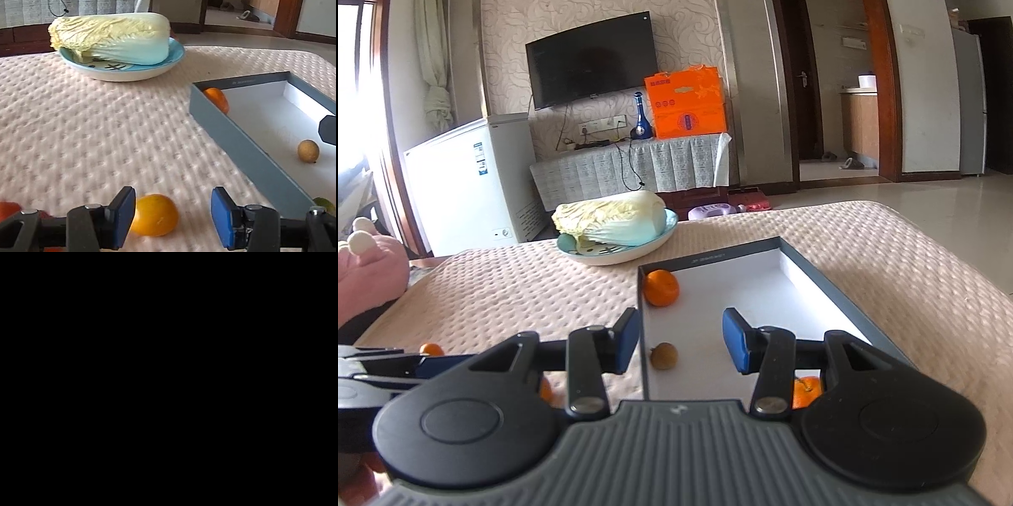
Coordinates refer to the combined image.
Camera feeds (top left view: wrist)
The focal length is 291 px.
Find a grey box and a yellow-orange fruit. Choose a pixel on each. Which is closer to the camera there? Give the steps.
Grey box: pixel (237, 134), depth ~ 27.1 cm
Yellow-orange fruit: pixel (156, 214), depth ~ 19.8 cm
Compare the depths: 19.8 < 27.1
Answer: yellow-orange fruit
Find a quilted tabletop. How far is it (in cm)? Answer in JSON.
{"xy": [39, 131], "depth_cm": 30.0}
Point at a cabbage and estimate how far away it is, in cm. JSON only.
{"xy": [108, 37], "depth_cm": 40.8}
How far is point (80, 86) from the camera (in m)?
0.393
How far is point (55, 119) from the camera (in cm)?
32.1
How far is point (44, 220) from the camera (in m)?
0.091
